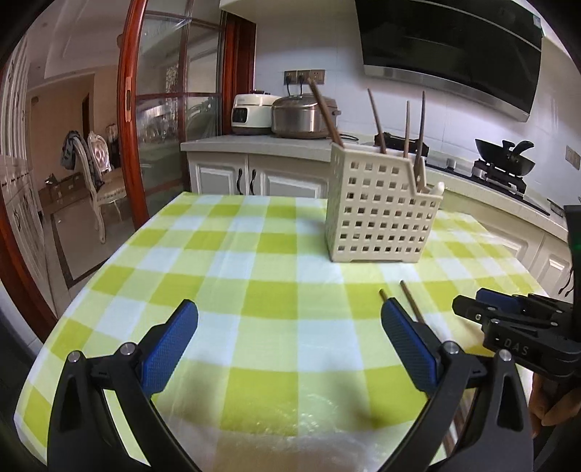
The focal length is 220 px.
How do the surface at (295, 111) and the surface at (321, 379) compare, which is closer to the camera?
surface at (321, 379)
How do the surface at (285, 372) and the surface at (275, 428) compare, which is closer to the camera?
surface at (275, 428)
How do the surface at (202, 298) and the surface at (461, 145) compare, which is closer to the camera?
surface at (202, 298)
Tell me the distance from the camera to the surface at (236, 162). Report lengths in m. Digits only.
0.83
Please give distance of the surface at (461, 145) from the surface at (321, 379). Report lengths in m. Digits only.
1.22
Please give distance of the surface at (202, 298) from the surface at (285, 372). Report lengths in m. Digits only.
0.12
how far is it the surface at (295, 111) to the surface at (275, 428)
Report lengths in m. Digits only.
0.95
